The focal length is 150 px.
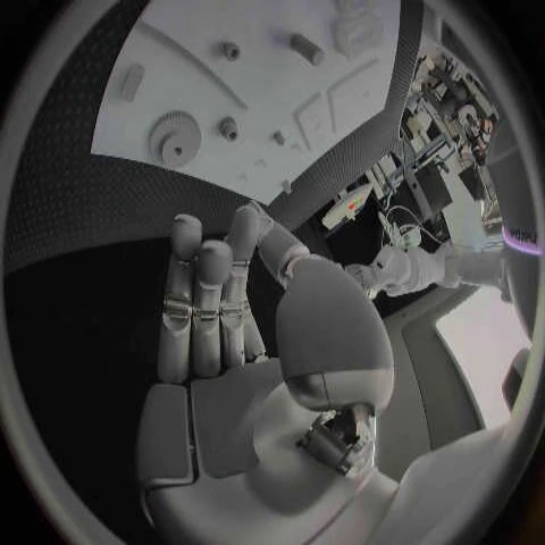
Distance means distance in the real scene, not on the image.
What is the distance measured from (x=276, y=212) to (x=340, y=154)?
0.247 meters

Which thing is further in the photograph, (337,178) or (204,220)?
(337,178)

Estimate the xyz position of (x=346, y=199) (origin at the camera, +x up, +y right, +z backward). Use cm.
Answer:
(49.2, 66.3, -112.6)

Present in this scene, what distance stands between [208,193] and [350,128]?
33.2 cm

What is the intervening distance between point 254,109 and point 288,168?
168 mm

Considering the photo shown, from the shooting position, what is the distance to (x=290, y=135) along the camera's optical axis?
0.732 ft

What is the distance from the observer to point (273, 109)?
0.165 m

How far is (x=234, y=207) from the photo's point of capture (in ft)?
1.103

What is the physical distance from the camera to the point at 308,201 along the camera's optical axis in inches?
21.66

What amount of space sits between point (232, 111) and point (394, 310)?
126.24 inches

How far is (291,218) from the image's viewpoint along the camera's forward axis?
24.50 inches

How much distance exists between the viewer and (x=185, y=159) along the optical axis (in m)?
0.148

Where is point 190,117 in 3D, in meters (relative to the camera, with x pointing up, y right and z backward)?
(0.134, -0.083, -0.119)

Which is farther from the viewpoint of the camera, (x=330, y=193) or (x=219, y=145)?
(x=330, y=193)

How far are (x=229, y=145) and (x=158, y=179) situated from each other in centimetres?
10.8

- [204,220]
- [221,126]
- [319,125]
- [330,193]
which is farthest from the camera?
[330,193]

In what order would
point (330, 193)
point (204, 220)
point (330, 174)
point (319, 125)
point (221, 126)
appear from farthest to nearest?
point (330, 193)
point (330, 174)
point (204, 220)
point (319, 125)
point (221, 126)

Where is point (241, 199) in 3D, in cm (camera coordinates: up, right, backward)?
(13.1, -5.9, -32.3)

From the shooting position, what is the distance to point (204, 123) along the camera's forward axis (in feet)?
0.451

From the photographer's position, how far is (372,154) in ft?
1.421

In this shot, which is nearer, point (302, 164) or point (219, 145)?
point (219, 145)

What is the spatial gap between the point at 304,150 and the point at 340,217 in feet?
5.178

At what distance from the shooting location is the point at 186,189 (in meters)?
0.210
